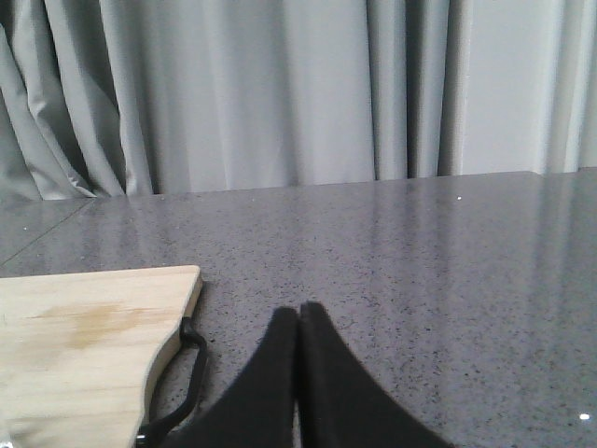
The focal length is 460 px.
(1) The gripper should point straight at the black handle at (152, 433). How far must it move in each in-plane direction in centimetres? Use a full sentence.
Solution: In the wrist camera view, aligning the jaws with the black handle at (152, 433) takes a move of 7 cm left and 11 cm down.
(2) In the direction the fingers point, how far is the black handle at (152, 433) ahead of the jaws in centimetres? Use a full sentence.
Solution: Depth-wise, along the approach, the black handle at (152, 433) lies in front of the fingers by 7 cm.
